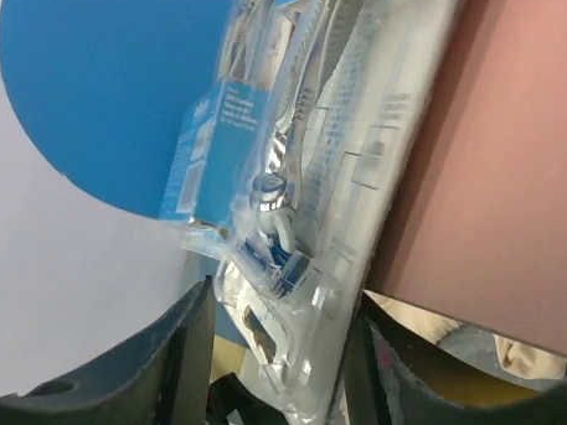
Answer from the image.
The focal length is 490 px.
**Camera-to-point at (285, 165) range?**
0.149 m

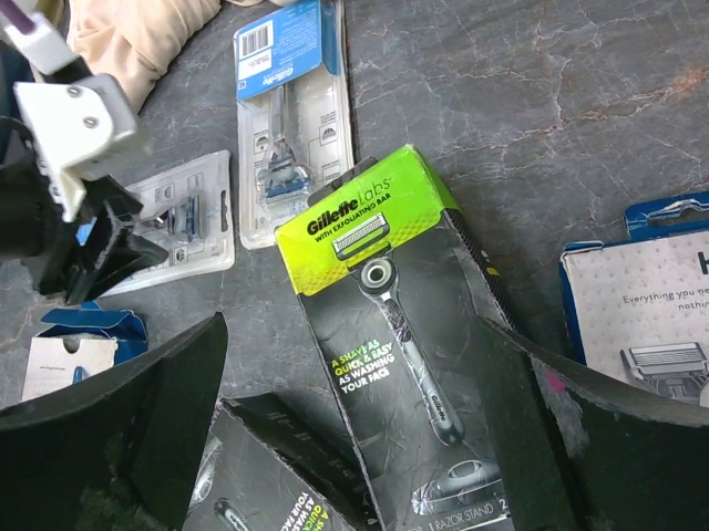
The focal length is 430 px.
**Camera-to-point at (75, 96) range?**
0.209 m

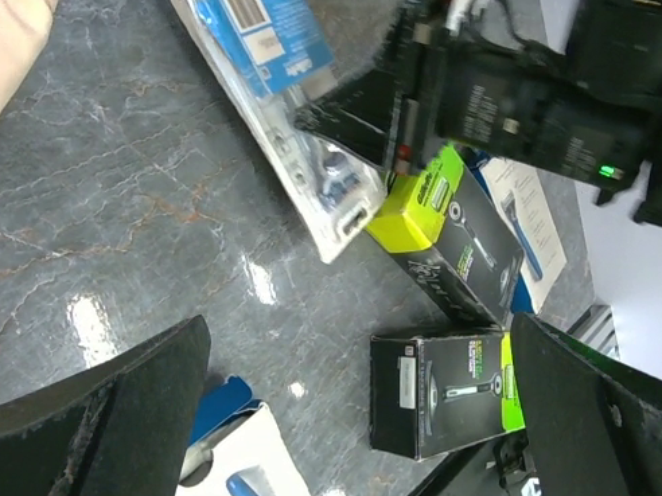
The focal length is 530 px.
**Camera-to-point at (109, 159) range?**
0.318 m

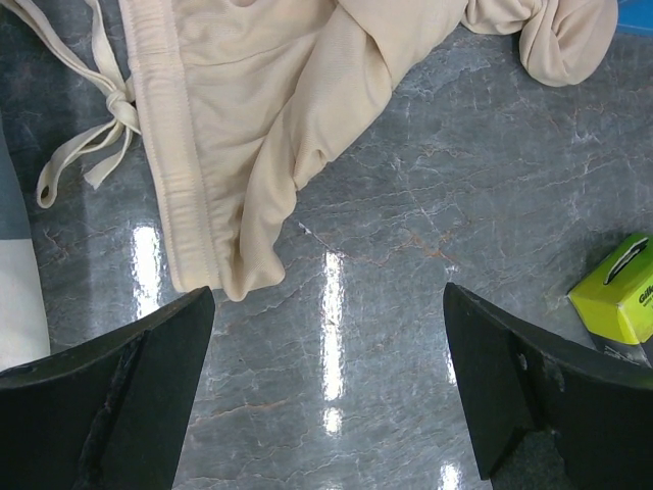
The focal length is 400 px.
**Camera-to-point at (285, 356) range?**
0.308 m

